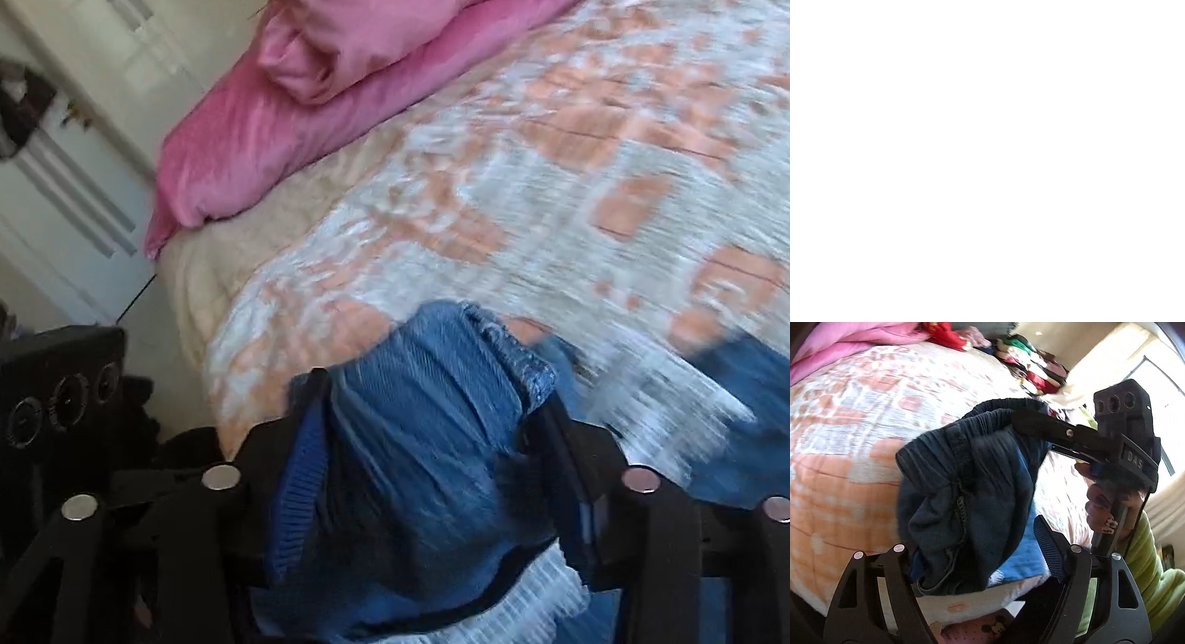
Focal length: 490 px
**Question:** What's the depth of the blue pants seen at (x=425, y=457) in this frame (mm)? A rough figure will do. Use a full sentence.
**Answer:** The scene depth at the blue pants seen at (x=425, y=457) is 110 millimetres.

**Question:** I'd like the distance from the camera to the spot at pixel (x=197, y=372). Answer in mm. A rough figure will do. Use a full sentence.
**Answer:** The spot at pixel (x=197, y=372) sits 536 millimetres from the camera.

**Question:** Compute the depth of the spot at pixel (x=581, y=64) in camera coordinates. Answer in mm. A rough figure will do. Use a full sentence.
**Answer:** The scene depth at the spot at pixel (x=581, y=64) is 383 millimetres.

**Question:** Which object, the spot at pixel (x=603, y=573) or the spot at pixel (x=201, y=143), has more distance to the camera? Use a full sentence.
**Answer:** Between the spot at pixel (x=603, y=573) and the spot at pixel (x=201, y=143), the one lying at greater depth is the spot at pixel (x=201, y=143).

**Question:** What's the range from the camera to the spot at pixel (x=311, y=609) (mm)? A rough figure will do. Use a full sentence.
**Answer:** The distance from the camera to the spot at pixel (x=311, y=609) is 116 millimetres.

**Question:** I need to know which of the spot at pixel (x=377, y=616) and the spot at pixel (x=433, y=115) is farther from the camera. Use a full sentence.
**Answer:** Of the spot at pixel (x=377, y=616) and the spot at pixel (x=433, y=115), the more distant from the viewpoint is the spot at pixel (x=433, y=115).

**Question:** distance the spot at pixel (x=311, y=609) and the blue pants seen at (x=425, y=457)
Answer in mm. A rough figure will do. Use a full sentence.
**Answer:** A straight line from the spot at pixel (x=311, y=609) to the blue pants seen at (x=425, y=457) would be 56 millimetres long.

